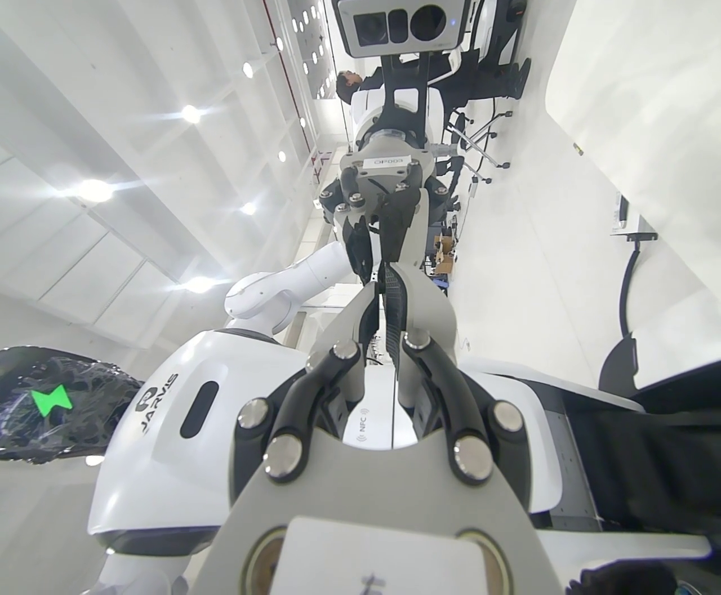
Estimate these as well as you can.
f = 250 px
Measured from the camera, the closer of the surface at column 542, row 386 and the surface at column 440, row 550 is the surface at column 440, row 550.
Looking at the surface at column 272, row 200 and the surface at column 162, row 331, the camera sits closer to the surface at column 162, row 331.
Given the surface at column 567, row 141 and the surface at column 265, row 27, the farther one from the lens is the surface at column 265, row 27.
